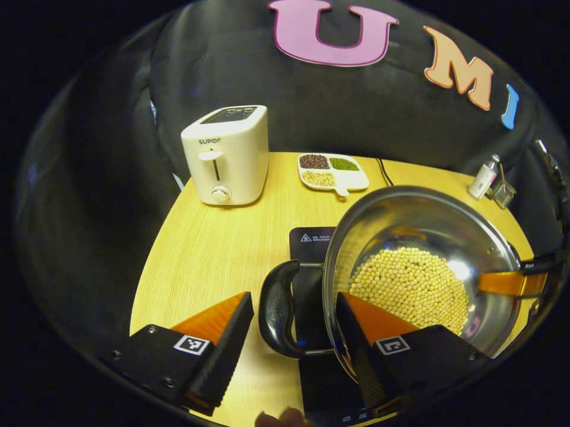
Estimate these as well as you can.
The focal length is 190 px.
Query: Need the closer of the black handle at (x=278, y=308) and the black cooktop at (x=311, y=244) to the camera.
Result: the black handle
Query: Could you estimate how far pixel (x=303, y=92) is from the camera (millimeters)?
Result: approximately 370 millimeters
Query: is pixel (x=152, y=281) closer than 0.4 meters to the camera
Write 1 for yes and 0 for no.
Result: 1
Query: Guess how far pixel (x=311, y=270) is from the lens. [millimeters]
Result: approximately 205 millimeters
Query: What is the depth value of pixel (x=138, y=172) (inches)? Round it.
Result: approximately 17 inches
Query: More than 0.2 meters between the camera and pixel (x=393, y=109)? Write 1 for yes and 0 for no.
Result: 1
